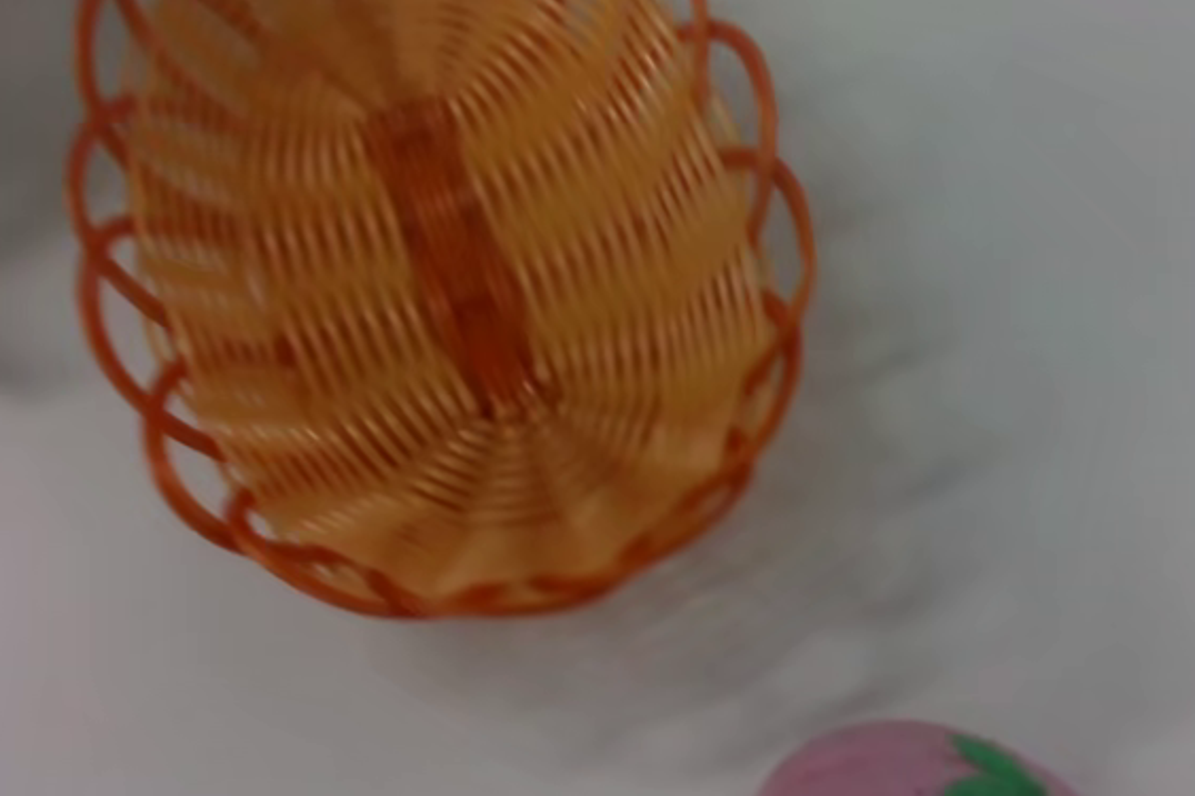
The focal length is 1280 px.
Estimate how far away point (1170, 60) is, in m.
0.279
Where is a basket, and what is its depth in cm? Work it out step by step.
Pixel: (451, 285)
Edges: (79, 234), (811, 234)
Size in pixels = 811 - 79 = 732 px
Real size ~ 13.8 cm
Depth = focal length * real size / size in pixels = 1280 * 13.8 / 732 = 24.1 cm
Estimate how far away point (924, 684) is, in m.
0.228
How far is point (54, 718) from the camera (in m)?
0.234
